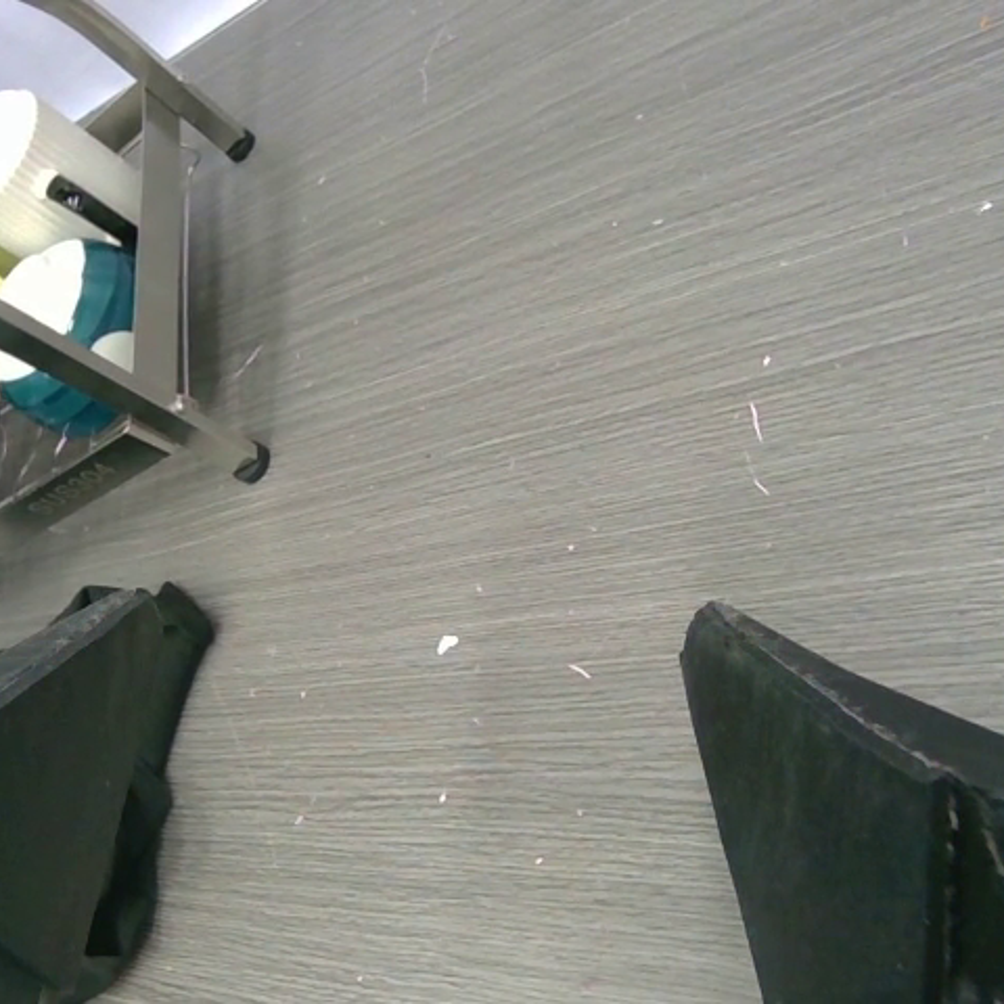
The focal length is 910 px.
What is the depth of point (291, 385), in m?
0.504
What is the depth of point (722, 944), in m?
0.283
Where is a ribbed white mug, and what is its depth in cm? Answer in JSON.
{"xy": [24, 151], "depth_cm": 49.2}
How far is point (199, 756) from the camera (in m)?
0.450
